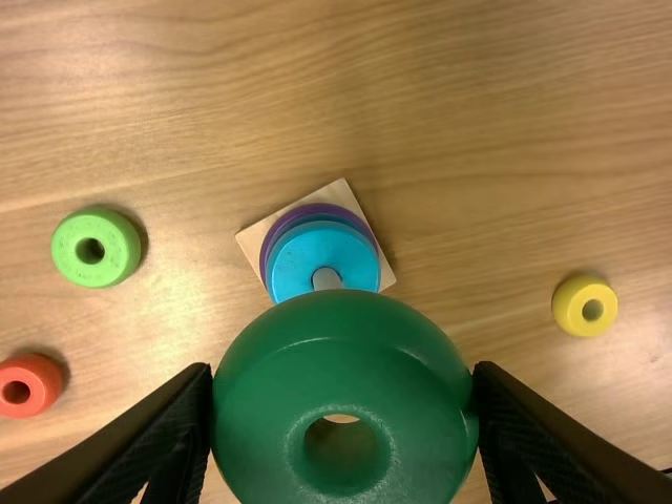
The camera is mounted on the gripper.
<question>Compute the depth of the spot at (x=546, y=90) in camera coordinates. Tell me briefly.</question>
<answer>Somewhere near 0.301m.</answer>
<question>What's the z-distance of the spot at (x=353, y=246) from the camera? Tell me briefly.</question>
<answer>About 0.227m from the camera.</answer>
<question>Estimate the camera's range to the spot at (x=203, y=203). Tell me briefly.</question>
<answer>About 0.284m.</answer>
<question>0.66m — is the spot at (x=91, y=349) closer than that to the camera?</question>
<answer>Yep</answer>
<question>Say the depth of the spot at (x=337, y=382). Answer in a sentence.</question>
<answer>That's 0.071m.</answer>
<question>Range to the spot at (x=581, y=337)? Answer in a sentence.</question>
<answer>Its depth is about 0.342m.</answer>
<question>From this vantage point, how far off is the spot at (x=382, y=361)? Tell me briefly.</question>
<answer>Estimated at 0.071m.</answer>
